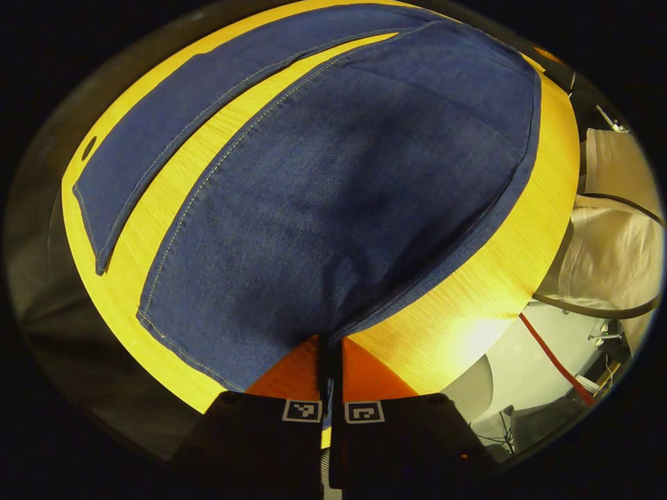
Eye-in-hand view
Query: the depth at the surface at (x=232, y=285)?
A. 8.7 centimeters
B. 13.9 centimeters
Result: B
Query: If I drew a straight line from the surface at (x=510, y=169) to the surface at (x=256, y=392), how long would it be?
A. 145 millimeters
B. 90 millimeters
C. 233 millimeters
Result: C
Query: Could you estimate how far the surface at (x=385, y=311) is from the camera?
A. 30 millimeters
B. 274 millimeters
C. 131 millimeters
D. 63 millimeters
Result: C
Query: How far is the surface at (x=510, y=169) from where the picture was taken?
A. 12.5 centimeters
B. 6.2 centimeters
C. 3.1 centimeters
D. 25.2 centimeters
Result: A
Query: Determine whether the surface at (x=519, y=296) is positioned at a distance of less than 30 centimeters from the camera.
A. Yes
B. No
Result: A
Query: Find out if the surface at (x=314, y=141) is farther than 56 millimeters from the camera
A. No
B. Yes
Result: B
